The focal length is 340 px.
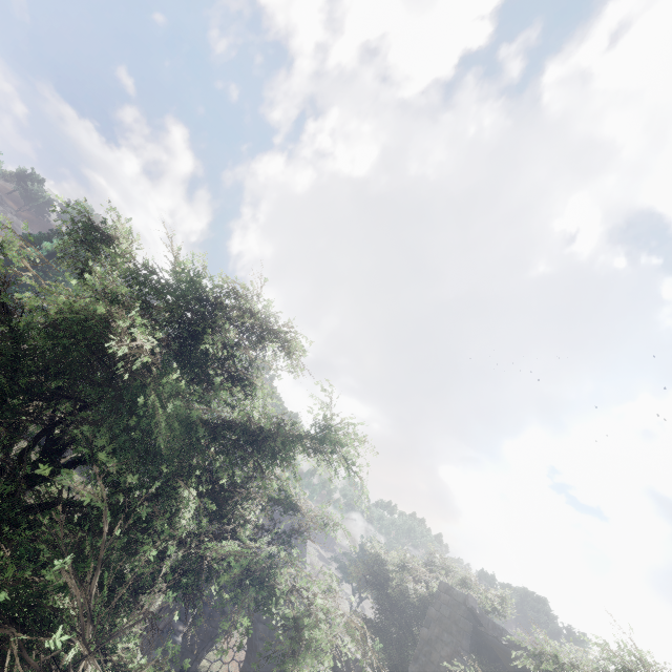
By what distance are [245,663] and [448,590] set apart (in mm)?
9273

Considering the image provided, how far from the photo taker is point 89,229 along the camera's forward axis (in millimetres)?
5395

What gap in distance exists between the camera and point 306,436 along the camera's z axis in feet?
15.1

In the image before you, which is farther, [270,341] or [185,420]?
[270,341]

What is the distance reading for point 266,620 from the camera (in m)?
12.2

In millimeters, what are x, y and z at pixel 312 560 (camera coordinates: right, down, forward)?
(-3740, 35486, 53188)

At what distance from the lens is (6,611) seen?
1947mm

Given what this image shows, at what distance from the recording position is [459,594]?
15047mm

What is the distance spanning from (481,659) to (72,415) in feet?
66.5

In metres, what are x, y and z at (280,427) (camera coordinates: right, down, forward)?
(-0.66, 1.09, 4.00)

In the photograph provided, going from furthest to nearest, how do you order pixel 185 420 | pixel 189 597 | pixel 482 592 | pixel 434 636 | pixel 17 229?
1. pixel 17 229
2. pixel 482 592
3. pixel 434 636
4. pixel 189 597
5. pixel 185 420

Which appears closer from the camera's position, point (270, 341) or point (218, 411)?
point (218, 411)

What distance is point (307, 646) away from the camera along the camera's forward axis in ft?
9.77

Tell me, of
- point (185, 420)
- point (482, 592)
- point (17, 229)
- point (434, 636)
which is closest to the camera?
point (185, 420)

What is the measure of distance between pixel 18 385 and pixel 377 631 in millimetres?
22810

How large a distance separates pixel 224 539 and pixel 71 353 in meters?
3.58

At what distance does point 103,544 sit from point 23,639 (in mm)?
747

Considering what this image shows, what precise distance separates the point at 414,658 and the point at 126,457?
1787 cm

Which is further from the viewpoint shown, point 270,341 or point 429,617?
point 429,617

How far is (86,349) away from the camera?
125 inches

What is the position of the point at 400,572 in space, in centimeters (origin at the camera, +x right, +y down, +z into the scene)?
(327, 1200, 1703)

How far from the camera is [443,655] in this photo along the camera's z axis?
547 inches

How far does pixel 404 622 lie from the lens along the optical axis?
1970 centimetres
